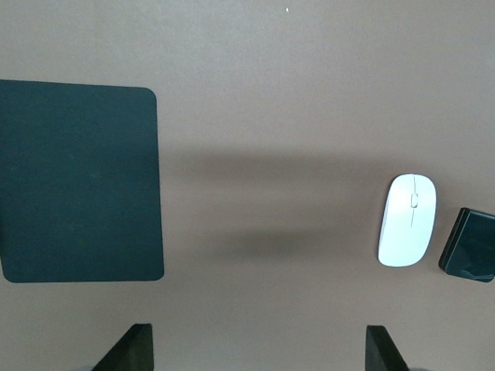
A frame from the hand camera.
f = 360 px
1. How far off are the gripper fingertips from the mouse?
1. 70.6 centimeters
2. 17.9 centimeters
3. 28.2 centimeters
4. 44.6 centimeters
3.
2. What left-right shift would put the TCP in line with the phone?
1. left by 25.0 centimeters
2. right by 25.0 centimeters
2.
3. Distance the end effector must still advance to come level with the phone?
1. 27.3 centimeters
2. 53.1 centimeters
1.
